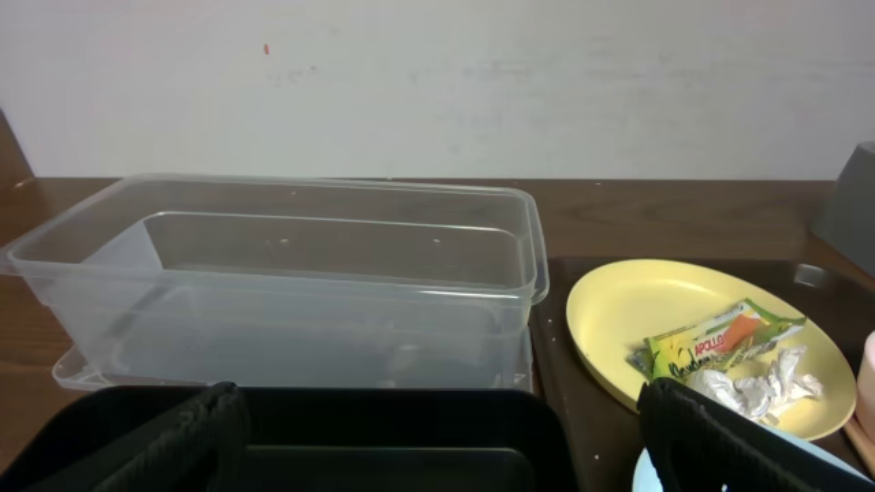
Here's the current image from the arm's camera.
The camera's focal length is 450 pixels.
- the yellow plate at column 636, row 298 forward offset from fingertips along the tool axis: 9.9 inches
- the yellow plate at column 636, row 298 side-to-side offset from the jaws: 6.6 inches to the right
